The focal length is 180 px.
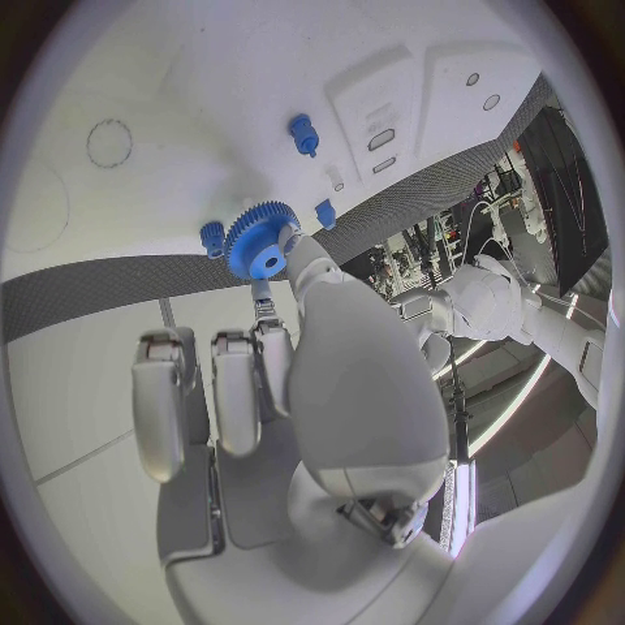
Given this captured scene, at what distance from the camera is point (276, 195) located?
0.477 feet

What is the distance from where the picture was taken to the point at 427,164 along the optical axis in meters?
0.17

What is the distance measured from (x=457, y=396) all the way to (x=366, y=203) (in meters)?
0.69

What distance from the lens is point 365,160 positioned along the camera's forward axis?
131mm

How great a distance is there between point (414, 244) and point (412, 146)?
606 mm

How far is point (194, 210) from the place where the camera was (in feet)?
0.36

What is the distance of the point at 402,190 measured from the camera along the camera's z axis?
0.23 metres

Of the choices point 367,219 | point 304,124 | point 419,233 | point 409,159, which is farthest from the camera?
point 419,233

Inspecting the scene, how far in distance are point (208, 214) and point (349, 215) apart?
21.9 centimetres

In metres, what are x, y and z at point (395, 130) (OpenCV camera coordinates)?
(0.071, -0.116, 0.102)

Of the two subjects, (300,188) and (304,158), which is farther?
(300,188)

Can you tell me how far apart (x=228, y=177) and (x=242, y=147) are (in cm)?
2.3

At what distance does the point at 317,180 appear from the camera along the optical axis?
147mm

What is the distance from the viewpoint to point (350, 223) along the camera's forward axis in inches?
11.85

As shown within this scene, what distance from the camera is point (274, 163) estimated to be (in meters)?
0.11

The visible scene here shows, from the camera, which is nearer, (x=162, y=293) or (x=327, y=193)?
(x=327, y=193)

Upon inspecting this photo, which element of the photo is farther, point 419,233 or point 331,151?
point 419,233

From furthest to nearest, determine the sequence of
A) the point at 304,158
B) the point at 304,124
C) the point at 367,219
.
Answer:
the point at 367,219
the point at 304,158
the point at 304,124

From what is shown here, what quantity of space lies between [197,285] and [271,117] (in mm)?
266

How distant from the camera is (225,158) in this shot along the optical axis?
0.281 feet

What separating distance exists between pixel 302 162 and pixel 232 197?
59mm

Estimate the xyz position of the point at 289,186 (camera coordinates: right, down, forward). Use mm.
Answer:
(-14, -89, 141)

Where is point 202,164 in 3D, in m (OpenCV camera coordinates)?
(-0.061, -0.070, 0.080)
